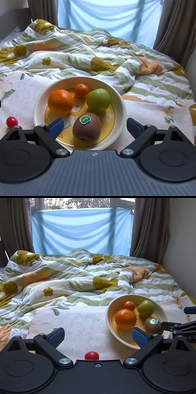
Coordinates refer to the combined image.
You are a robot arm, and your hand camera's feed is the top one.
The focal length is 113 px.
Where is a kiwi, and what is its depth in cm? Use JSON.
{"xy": [86, 129], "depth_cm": 17.8}
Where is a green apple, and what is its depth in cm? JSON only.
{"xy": [98, 99], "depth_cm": 22.3}
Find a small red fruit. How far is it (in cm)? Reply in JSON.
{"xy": [11, 122], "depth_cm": 19.3}
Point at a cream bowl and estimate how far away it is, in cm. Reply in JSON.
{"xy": [117, 93], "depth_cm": 25.1}
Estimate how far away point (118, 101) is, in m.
0.245
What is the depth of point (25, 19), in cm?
105.7
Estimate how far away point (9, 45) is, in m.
0.734
